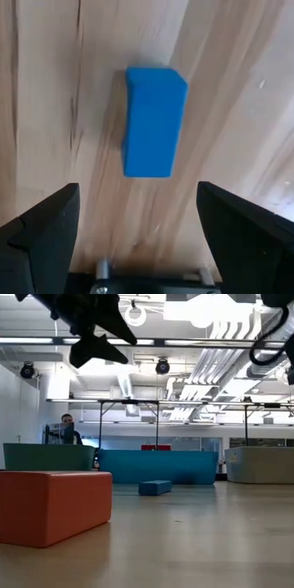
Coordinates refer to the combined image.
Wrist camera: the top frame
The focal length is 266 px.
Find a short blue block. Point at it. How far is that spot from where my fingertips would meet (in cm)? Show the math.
Where the fingertips would meet: at (142, 192), depth ≈ 10.9 cm
Short blue block: at (153, 121), depth ≈ 14.7 cm
Forward = object depth − fingertip depth = 14.7 − 10.9 = 3.8 cm
Right of the fingertips ≈ 1.0 cm
Down from the fingertips ≈ -3.3 cm
Total distance = √(forward² + right² + down²) = √(3.8² + 1.0² + (-3.3)²) = 5.1 cm
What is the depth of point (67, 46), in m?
0.154
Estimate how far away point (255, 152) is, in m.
0.202
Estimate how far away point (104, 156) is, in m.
0.195
